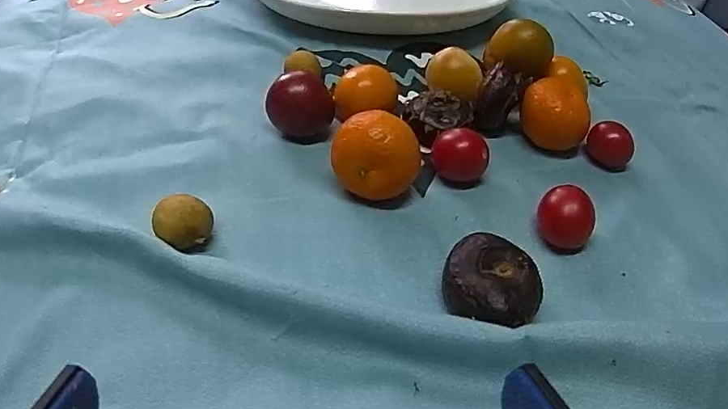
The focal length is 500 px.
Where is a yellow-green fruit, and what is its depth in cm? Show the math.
Location: (184, 221)
Opposite edges: (156, 205), (209, 236)
Apparent span = √((209 − 156)² + (236 − 205)²) = 61 px
Actual span ≈ 2.9 cm
Depth = focal length × actual span / apparent span = 500 × 2.9 / 61 = 23.8 cm
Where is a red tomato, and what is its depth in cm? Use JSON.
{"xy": [565, 211], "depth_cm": 21.0}
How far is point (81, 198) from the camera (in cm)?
26.5
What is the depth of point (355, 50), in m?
0.36
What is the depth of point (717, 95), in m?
0.30
